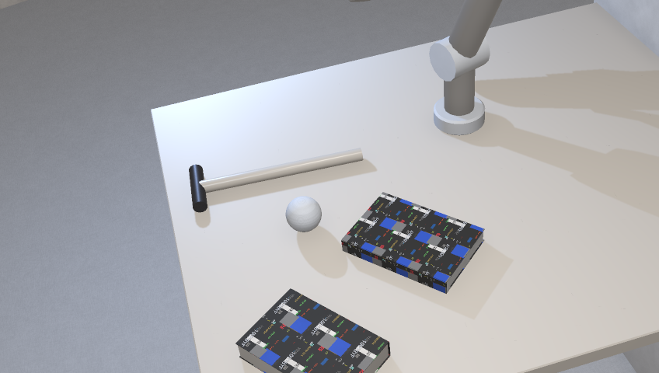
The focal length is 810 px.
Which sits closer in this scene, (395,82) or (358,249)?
(358,249)

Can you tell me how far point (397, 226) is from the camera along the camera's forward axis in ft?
4.51

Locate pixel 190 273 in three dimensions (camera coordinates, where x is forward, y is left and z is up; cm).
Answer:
(137.7, 23.6, -14.9)

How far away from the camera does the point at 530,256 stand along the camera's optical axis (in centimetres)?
132.9

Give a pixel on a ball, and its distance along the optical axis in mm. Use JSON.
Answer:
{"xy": [303, 214], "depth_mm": 1382}

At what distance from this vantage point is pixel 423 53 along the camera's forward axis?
181.5 cm

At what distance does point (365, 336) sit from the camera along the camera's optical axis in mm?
1197

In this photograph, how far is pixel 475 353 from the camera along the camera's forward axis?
1195 millimetres

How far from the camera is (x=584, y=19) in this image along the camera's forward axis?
6.074ft

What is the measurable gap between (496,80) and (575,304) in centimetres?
61.6

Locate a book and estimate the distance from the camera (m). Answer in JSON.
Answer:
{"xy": [413, 242], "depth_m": 1.342}

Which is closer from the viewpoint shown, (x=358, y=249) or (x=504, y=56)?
(x=358, y=249)

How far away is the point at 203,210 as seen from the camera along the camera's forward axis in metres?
1.49

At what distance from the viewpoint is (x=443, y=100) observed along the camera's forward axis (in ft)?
5.30

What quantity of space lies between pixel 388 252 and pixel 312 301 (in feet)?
0.52

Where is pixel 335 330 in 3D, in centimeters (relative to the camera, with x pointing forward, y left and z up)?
(121.1, -0.9, -21.6)

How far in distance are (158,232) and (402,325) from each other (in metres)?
1.71

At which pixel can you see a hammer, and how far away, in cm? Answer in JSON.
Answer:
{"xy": [263, 174], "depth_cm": 152.2}

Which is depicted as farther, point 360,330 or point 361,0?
point 361,0

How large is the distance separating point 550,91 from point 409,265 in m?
0.58
